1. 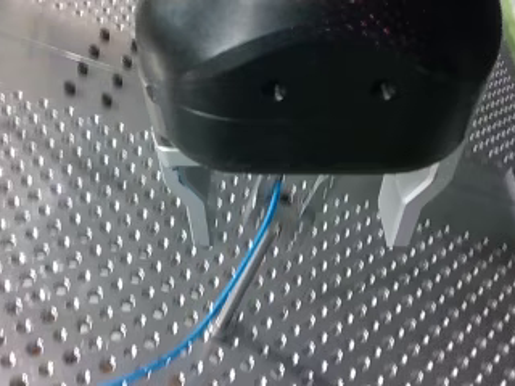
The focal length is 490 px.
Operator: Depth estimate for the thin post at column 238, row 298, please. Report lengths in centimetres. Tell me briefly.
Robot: I'd say 28.5 cm.
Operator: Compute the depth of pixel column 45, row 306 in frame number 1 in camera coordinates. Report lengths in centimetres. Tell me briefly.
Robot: I'd estimate 28.6 cm.
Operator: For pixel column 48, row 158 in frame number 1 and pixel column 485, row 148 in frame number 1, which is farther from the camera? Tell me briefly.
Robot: The more distant is pixel column 485, row 148 in frame number 1.
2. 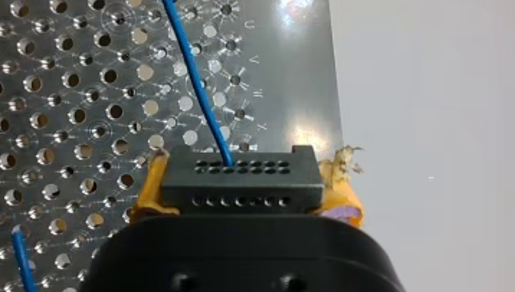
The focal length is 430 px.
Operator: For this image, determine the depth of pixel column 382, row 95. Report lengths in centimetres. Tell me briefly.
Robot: It's about 27.7 cm away.
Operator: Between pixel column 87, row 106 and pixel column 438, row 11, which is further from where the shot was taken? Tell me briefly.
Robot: Pixel column 438, row 11, it's more distant.
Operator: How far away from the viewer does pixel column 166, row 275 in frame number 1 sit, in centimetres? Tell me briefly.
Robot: 32.4 cm.
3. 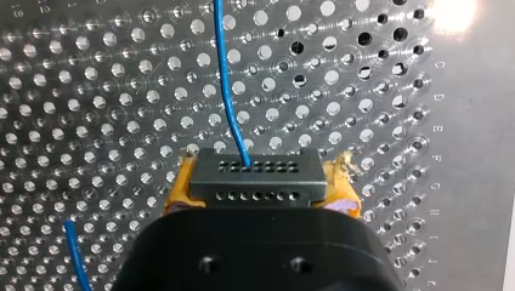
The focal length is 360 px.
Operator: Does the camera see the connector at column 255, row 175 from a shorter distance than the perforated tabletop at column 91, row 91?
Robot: yes
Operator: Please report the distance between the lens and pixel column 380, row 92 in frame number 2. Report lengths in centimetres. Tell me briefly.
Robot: Estimated at 27.6 cm.
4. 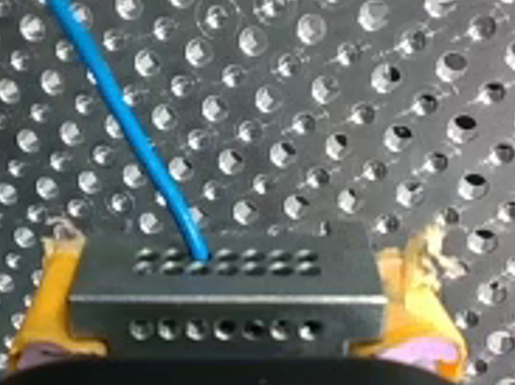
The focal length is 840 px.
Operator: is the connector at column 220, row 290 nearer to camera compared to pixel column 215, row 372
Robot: no
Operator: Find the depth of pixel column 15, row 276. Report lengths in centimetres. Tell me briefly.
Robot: 35.2 cm or so.
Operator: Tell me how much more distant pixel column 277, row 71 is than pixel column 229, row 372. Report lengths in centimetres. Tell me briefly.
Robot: The gap is 18.8 cm.
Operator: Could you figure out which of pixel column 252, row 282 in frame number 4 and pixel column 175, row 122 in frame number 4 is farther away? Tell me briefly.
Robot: Probably pixel column 175, row 122 in frame number 4.
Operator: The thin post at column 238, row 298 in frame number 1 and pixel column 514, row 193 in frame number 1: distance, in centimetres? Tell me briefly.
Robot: Estimated: 36.9 cm.
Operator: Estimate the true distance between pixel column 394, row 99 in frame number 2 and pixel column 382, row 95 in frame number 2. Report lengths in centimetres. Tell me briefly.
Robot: About 0.9 cm, straight-line.
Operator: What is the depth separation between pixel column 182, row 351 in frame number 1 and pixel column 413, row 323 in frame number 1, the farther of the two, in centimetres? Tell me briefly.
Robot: Pixel column 413, row 323 in frame number 1 is 6.5 cm farther back.
